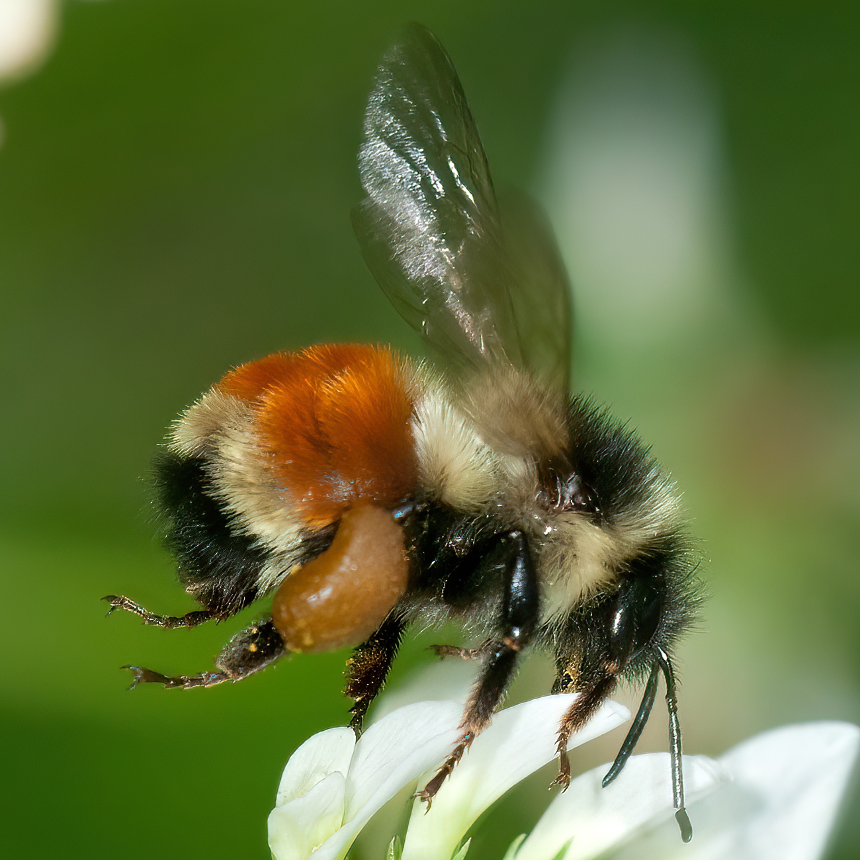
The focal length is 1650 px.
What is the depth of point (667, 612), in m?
0.03
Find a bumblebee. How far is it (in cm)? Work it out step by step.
Pixel: (436, 458)
Edges: (387, 55), (454, 765)
Size in the image = √((454 − 387)² + (765 − 55)²) = 713 px
True size ≈ 1.4 cm
Distance = focal length × true size ÷ size in the image = 1650 × 1.4 ÷ 713 = 3.2 cm
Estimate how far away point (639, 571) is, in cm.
3.3
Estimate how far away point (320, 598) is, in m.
0.03
